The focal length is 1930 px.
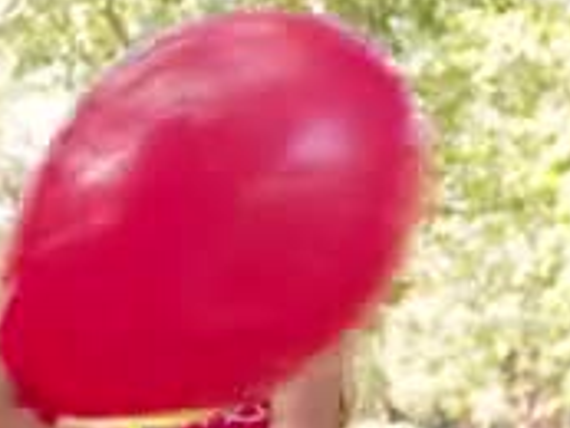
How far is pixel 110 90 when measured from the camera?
1738mm

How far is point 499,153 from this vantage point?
20772 mm

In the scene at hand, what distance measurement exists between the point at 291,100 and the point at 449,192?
19.2 m

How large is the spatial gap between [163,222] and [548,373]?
3585 centimetres

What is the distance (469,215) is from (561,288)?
180 centimetres

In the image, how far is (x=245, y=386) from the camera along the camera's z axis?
1.51 metres

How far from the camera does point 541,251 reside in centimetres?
2248

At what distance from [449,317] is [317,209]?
3347cm

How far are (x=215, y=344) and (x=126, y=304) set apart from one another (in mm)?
78

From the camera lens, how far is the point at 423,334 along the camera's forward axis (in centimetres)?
4020

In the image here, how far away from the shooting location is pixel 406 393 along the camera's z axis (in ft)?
179

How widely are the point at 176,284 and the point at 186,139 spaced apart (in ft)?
0.47

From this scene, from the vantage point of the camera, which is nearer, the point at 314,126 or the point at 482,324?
the point at 314,126

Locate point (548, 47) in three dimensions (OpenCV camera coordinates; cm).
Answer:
(288, -182, 2104)

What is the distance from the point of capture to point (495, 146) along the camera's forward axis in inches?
818

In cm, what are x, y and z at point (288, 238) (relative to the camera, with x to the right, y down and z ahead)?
(0, 2, 149)

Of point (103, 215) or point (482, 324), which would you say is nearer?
point (103, 215)

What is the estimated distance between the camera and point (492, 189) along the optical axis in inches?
822

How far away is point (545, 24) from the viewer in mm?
20548

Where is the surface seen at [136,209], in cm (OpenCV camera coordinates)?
(-12, 0, 152)
